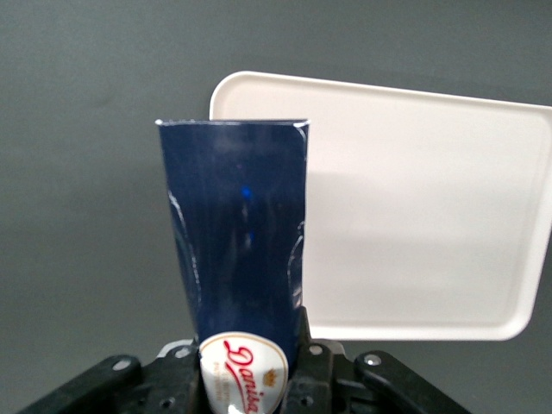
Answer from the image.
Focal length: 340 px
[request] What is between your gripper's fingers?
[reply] A dark blue package
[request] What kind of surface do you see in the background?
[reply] It is a plain, dark grey surface.
[request] Which sits in front relative to the camera, the spot at column 499, row 355 or the spot at column 78, row 166?
[reply] the spot at column 78, row 166
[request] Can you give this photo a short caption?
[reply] A gripper holds a dark blue package with a white and red label near a white tray on a grey surface.
[request] Checking: how far is the point at column 237, row 241 from my camera right now?
[reply] approximately 96 mm
